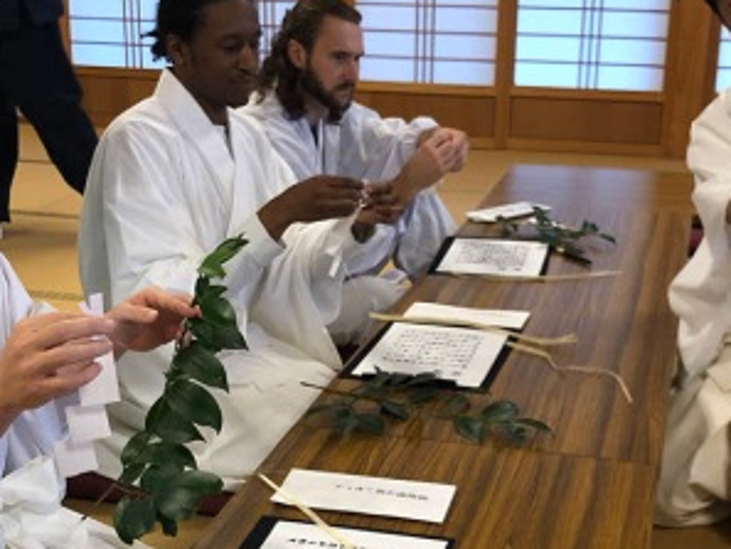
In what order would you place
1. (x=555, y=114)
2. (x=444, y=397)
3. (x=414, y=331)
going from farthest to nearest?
1. (x=555, y=114)
2. (x=414, y=331)
3. (x=444, y=397)

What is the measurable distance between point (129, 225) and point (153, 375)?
15.9 inches

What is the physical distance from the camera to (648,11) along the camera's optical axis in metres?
7.36

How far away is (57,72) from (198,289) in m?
3.77

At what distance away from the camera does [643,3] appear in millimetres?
7364

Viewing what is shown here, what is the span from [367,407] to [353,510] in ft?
1.35

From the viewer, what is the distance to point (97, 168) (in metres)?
3.02

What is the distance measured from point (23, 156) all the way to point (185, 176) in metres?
4.54

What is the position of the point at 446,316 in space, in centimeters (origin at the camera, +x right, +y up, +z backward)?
(17, -9, -269)

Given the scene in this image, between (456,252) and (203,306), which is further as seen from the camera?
(456,252)

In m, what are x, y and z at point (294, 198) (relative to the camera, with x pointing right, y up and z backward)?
(-0.16, 0.17, -2.83)

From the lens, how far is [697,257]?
296 cm

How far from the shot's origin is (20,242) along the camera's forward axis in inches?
215

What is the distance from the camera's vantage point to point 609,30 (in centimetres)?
743

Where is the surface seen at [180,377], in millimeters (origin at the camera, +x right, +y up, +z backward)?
(-248, -139, -1707)

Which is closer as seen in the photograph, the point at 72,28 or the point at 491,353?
the point at 491,353

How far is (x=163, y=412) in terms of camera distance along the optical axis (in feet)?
5.53

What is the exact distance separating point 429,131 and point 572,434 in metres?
2.01

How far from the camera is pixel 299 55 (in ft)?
11.3

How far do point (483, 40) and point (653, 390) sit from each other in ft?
18.3

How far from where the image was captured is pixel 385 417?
211 cm

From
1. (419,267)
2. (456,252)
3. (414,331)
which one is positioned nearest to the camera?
(414,331)

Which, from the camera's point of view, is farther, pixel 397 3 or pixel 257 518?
pixel 397 3
